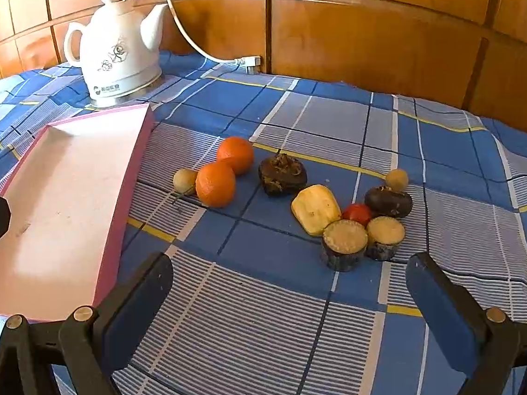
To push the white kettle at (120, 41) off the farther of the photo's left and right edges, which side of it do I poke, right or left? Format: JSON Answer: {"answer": "left"}
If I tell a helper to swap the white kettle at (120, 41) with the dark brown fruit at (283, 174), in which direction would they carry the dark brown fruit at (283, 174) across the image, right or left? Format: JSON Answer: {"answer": "left"}
